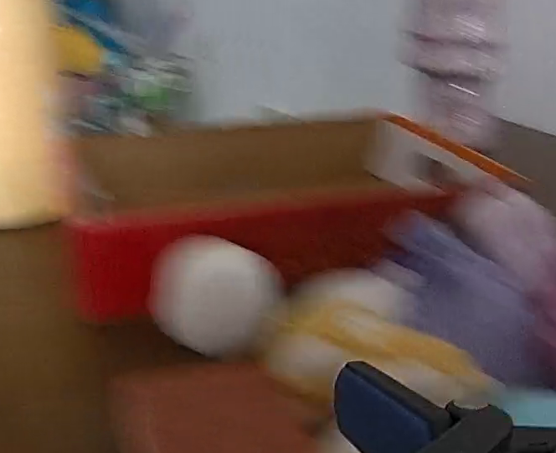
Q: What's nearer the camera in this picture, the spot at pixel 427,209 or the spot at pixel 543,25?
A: spot at pixel 427,209
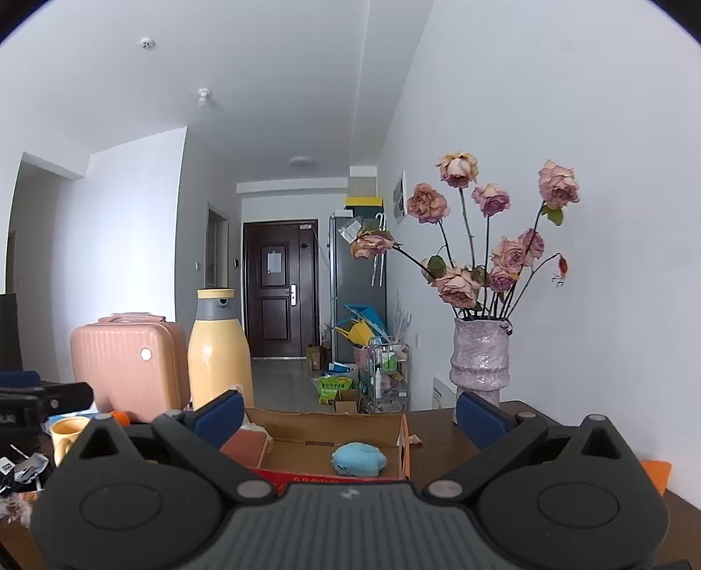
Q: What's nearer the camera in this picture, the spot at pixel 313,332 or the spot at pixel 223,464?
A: spot at pixel 223,464
